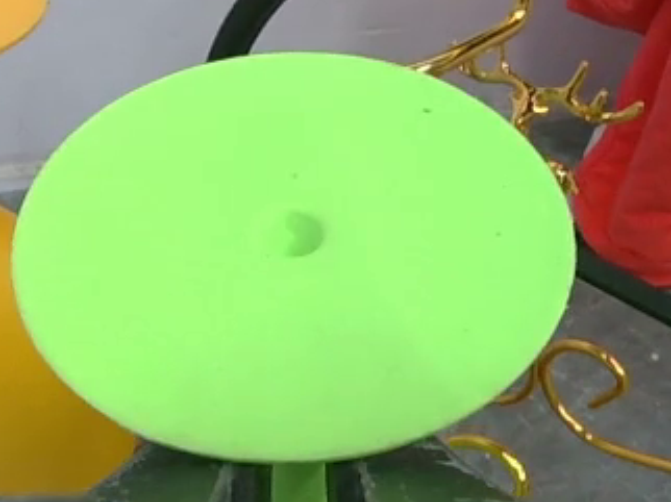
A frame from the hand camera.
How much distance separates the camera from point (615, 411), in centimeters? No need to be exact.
about 45 cm
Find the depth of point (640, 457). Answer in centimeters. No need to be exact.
about 42 cm
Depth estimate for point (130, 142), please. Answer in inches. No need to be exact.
about 5 in
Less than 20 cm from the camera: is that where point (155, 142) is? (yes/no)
yes
